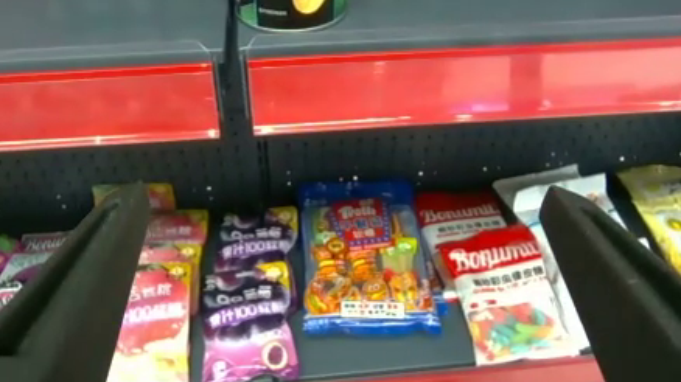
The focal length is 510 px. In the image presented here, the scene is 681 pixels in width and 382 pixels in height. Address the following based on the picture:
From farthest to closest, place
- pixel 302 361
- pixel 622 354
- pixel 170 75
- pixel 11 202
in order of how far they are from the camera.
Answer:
pixel 11 202
pixel 302 361
pixel 170 75
pixel 622 354

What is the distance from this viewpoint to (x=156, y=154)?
666 millimetres

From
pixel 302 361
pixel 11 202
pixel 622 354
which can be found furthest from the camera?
pixel 11 202

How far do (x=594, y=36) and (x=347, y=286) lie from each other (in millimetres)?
395

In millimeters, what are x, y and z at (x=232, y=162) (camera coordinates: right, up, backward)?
(-147, 37, -689)

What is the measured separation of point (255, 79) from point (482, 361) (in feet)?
1.491

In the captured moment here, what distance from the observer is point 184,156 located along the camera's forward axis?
674 millimetres

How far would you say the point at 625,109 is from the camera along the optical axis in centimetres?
30.5

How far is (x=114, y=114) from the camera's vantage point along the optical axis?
0.883 ft

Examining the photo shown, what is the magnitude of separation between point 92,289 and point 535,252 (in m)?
0.619

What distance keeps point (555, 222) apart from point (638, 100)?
220mm

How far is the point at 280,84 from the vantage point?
0.891ft

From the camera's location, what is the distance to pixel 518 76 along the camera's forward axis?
0.289 meters

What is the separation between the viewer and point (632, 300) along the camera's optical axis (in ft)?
0.313

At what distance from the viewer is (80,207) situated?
27.77 inches

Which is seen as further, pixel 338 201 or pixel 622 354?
pixel 338 201

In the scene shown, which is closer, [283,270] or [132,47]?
[132,47]

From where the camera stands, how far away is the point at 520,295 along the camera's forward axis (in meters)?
0.616

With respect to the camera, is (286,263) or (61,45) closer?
(61,45)

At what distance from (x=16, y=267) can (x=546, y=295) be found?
668mm

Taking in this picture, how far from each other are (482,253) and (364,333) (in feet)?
0.587

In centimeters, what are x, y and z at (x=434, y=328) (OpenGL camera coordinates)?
(10.7, -16.1, -59.1)

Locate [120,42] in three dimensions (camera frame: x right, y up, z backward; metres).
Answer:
(-0.117, 0.078, -0.270)
